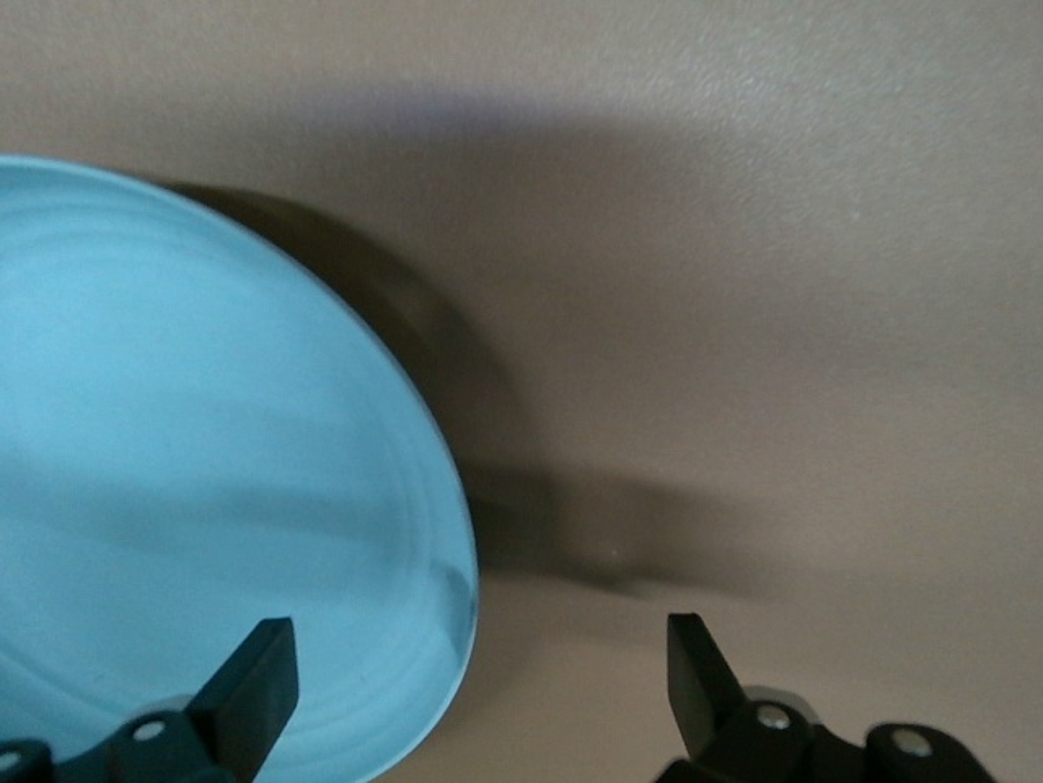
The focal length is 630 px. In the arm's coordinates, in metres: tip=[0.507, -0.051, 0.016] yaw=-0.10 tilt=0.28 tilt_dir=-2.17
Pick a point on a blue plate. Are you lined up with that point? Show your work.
Blue plate: at (222, 457)
Where the gripper would land: (498, 570)
Gap right in the picture ≈ -0.080 m
Gap up in the picture ≈ 0.033 m
Picture right, in the arm's axes = (cos(yaw), sin(yaw)) = (cos(-0.10), sin(-0.10)) = (0.995, -0.100)
Picture up, in the arm's axes = (-sin(yaw), cos(yaw)) = (0.100, 0.995)
Move = gap right · picture right + gap up · picture up = -0.080 · (0.995, -0.100) + 0.033 · (0.100, 0.995) = (-0.076, 0.041) m
Goal = tip + move = (0.507, -0.051) + (-0.076, 0.041) = (0.431, -0.010) m
Length of the move = √((-0.076)² + 0.041²) = 0.086 m
Lined up (within 0.02 m)? 0.086 ≥ 0.02, so no
